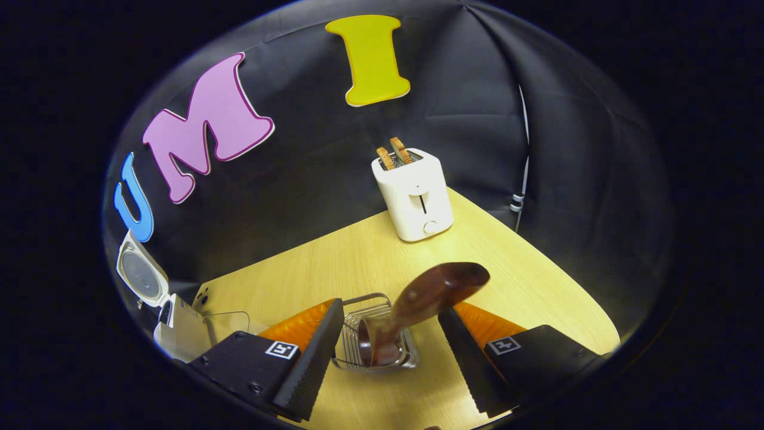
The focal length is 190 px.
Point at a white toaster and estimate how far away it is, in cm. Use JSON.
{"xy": [412, 184], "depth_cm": 30.9}
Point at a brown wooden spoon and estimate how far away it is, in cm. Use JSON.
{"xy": [452, 281], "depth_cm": 7.1}
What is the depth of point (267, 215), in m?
0.44
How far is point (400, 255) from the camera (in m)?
0.37
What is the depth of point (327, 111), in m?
0.33
